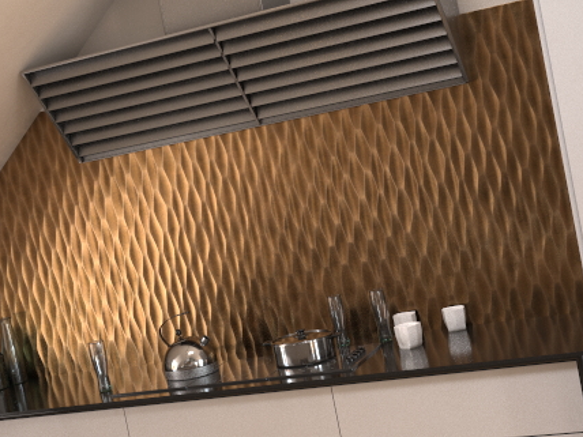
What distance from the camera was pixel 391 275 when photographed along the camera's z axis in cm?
439

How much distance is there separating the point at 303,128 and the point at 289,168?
155 mm

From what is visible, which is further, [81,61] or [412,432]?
[81,61]

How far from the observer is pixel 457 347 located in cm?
396

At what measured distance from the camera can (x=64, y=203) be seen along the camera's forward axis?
4.78 meters

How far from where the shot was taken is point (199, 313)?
4652 millimetres

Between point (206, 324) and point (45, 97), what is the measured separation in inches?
41.9

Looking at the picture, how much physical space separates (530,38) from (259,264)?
4.17 ft

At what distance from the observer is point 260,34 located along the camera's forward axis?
414cm

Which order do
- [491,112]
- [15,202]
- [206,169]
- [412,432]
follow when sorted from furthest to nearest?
[15,202] → [206,169] → [491,112] → [412,432]

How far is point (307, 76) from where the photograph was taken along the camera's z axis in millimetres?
4225

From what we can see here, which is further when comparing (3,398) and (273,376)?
(3,398)

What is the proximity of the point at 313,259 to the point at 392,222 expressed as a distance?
330 mm

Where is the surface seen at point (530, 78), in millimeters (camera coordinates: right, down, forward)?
(796, -471, 4144)

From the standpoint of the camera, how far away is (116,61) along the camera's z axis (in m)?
4.27

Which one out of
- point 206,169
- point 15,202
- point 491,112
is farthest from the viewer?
point 15,202

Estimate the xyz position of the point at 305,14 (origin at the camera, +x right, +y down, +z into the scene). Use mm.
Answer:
(45, -678, 4025)

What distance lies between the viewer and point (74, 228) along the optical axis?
188 inches

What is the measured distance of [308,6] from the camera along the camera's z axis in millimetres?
4024

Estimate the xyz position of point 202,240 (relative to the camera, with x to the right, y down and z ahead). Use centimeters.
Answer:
(-34, 8, 461)

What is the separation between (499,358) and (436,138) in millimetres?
920

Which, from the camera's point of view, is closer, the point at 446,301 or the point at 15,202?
the point at 446,301

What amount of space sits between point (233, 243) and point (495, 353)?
1200 mm
